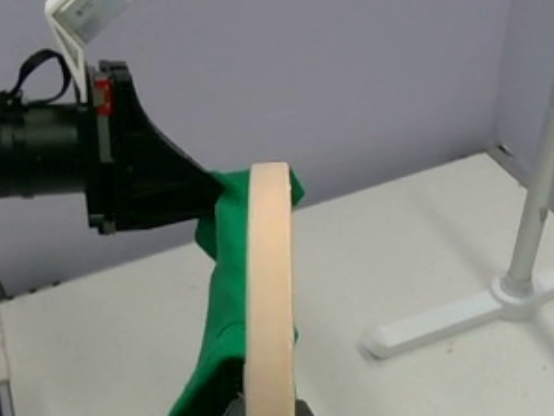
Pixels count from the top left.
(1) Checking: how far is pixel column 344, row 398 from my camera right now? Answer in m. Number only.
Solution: 0.743
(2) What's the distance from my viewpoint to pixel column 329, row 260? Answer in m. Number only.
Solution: 0.916
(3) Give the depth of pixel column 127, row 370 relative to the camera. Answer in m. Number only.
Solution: 0.795
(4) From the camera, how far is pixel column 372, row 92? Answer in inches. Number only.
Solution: 39.6
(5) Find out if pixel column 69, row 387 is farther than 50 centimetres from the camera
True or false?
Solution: True.
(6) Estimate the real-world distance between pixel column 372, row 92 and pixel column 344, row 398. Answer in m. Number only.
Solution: 0.440
